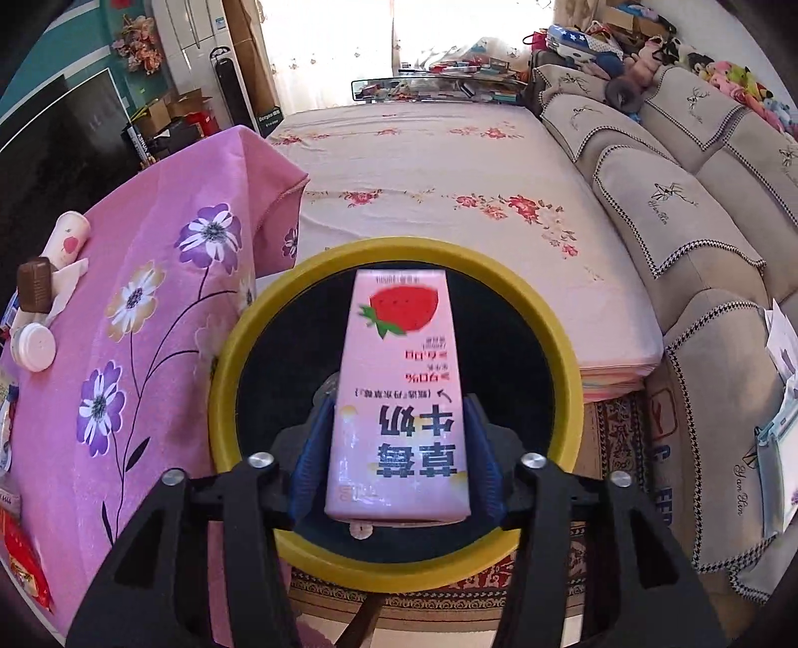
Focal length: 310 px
- Compare the yellow-rimmed trash bin with the pink strawberry milk carton: which one is closer to the camera?
- Pretty sure it's the pink strawberry milk carton.
- is the pink strawberry milk carton over 3.2 centimetres wide
- Yep.
